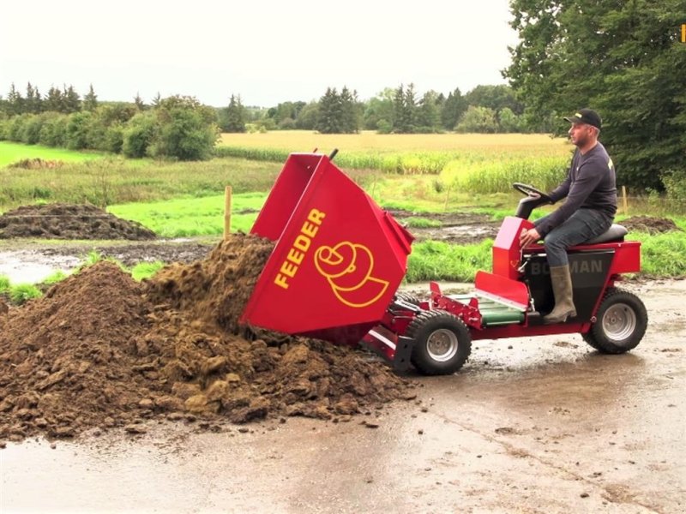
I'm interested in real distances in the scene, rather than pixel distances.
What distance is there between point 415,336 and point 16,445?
3200mm

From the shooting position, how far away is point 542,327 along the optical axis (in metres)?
7.86

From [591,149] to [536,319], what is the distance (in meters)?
1.63

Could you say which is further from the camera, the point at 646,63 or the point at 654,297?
the point at 646,63

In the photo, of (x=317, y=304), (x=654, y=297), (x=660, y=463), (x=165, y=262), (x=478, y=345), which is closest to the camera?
(x=660, y=463)

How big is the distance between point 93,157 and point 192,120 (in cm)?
1053

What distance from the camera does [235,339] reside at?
6883mm

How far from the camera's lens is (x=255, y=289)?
670cm

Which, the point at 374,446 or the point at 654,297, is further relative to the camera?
the point at 654,297

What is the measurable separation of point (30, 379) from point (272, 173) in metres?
43.6

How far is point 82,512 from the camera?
4.70 meters

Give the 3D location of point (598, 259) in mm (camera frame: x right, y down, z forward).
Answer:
(2375, 28, 7891)

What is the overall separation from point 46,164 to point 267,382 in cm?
5484

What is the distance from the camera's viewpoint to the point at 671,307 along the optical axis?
10.8 meters

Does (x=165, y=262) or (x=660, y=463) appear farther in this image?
(x=165, y=262)

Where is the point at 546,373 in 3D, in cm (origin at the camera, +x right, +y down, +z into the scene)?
(185, 106, 769)

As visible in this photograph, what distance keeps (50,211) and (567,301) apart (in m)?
18.6

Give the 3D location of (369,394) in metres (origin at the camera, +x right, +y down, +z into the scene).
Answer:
(0.21, 1.09, 6.69)

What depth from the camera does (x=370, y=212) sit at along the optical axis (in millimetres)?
6895

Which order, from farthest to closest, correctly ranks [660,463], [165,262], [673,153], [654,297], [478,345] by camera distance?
[673,153]
[165,262]
[654,297]
[478,345]
[660,463]

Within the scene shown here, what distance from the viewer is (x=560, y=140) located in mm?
64062

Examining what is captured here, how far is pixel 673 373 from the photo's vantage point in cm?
767

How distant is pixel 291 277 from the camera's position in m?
6.70
